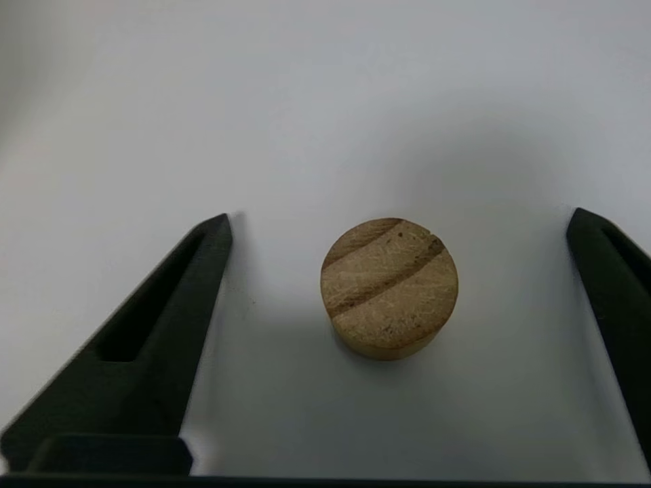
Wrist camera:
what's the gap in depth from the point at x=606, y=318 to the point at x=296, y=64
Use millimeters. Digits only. 62
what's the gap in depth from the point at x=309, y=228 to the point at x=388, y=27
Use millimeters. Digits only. 23
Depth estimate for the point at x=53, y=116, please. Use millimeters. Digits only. 155
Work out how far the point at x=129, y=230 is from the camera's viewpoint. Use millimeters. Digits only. 138
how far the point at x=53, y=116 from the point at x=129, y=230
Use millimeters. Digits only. 53
